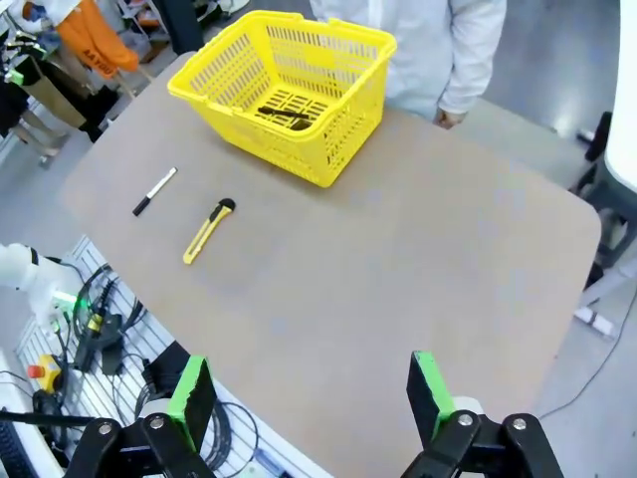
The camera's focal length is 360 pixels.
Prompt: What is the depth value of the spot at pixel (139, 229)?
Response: About 70.0 cm

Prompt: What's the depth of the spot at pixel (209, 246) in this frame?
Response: About 64.1 cm

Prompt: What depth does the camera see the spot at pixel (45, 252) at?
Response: About 200.0 cm

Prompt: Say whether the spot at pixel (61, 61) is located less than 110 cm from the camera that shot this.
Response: No

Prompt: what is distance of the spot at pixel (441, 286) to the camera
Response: About 52.2 cm

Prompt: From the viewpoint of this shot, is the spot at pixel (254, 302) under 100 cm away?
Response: Yes

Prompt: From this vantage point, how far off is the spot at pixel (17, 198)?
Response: About 240.3 cm

